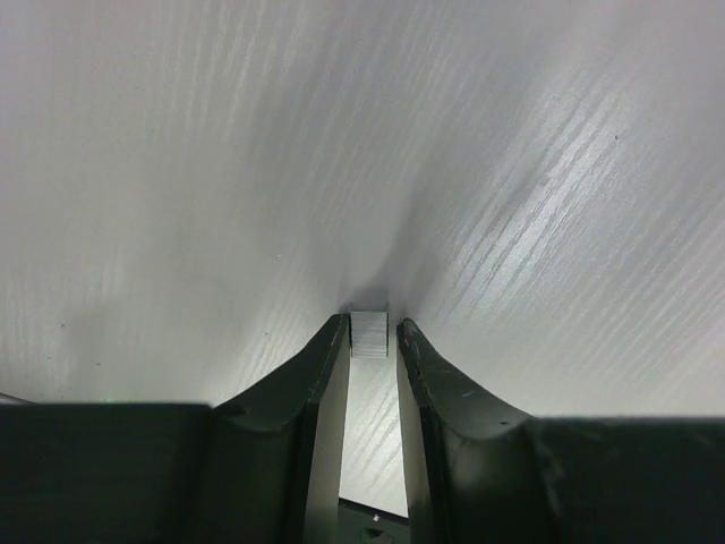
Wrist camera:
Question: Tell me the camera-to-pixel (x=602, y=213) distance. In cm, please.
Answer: 12.8 cm

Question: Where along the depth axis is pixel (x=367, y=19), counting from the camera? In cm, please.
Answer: 10.7 cm

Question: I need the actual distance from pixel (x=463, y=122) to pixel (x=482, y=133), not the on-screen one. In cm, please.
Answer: 0.6 cm

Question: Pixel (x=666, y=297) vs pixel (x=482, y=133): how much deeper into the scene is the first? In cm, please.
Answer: 2.2 cm

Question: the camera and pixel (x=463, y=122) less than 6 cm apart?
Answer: nope

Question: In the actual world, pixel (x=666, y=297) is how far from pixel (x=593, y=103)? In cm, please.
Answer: 6.9 cm

